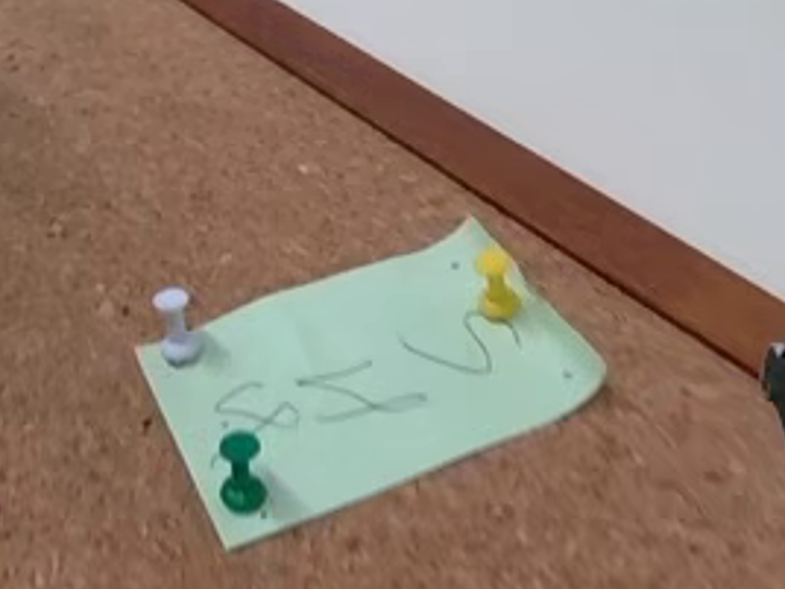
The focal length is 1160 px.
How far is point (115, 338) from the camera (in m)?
0.225
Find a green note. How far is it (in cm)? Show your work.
Position in the image: (376, 373)
Edges: (178, 453), (550, 302)
Span in the image = √((550 − 178)² + (453 − 302)²) = 401 px
Actual span ≈ 7.5 cm
Distance = focal length × actual span ÷ span in the image = 1160 × 7.5 ÷ 401 = 21.7 cm
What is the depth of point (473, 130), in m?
0.263
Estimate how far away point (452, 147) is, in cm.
25.9
